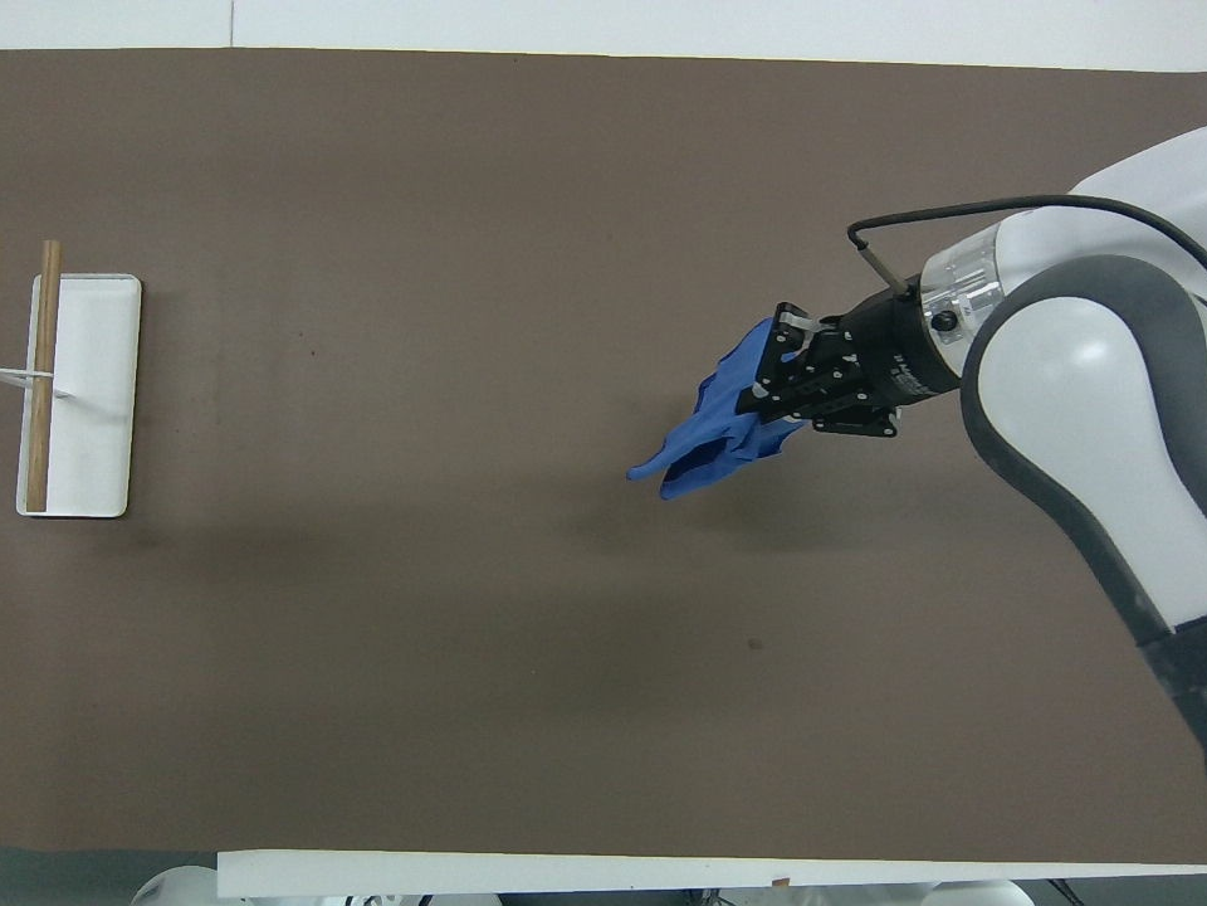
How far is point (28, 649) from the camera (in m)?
0.82
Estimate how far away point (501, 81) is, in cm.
88.3
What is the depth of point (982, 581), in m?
0.84
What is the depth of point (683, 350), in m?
0.86
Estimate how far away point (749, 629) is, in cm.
84.0
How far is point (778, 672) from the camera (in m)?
0.84
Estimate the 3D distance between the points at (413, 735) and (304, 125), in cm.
62.0
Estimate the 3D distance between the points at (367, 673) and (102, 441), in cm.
34.8
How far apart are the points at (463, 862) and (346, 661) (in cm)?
22.1
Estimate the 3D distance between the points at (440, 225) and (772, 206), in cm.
33.8
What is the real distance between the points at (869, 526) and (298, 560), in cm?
56.1
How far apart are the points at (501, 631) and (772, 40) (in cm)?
66.1
